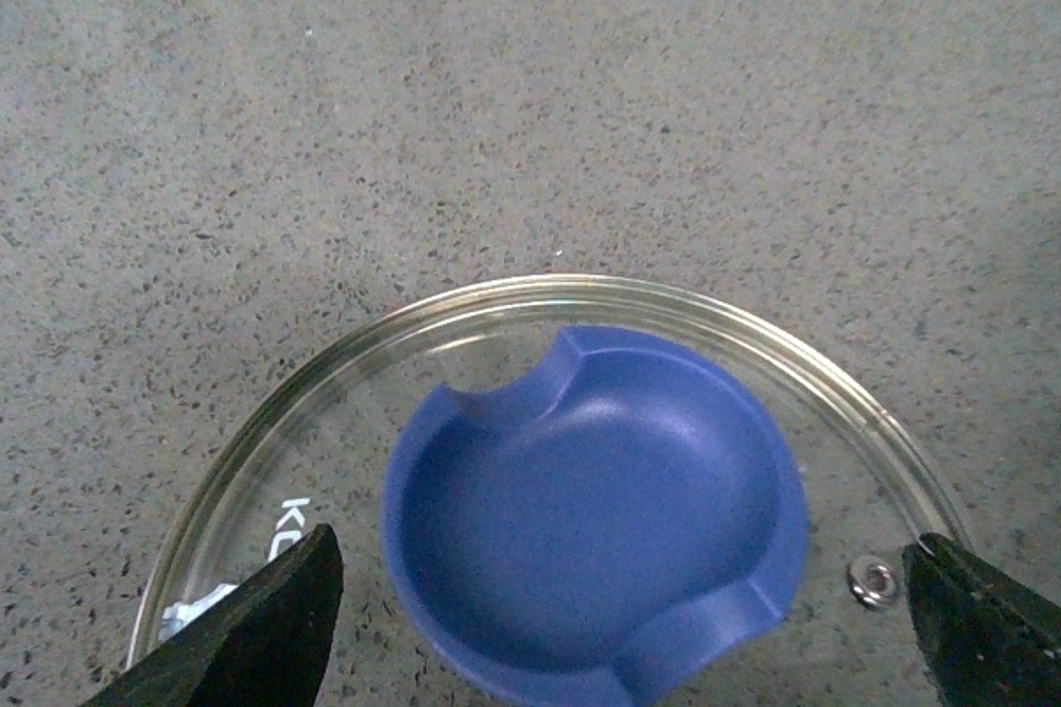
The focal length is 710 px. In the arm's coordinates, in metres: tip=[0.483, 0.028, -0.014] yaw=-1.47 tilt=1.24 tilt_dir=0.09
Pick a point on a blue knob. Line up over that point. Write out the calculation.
Blue knob: at (596, 538)
Where the gripper would land: (613, 555)
Gap right in the picture ≈ -0.002 m
Gap up in the picture ≈ 0.001 m
Picture right, in the arm's axes = (cos(yaw), sin(yaw)) = (cos(-1.47), sin(-1.47)) = (0.101, -0.995)
Picture up, in the arm's axes = (-sin(yaw), cos(yaw)) = (0.995, 0.101)
Move = gap right × picture right + gap up × picture up = -0.002 × (0.101, -0.995) + 0.001 × (0.995, 0.101) = (0.001, 0.002) m
Goal = tip + move = (0.483, 0.028) + (0.001, 0.002) = (0.484, 0.030) m
Distance to move = √(0.001² + 0.002²) = 0.002 m
Already lined up (within 0.02 m)? 0.002 < 0.02, so yes
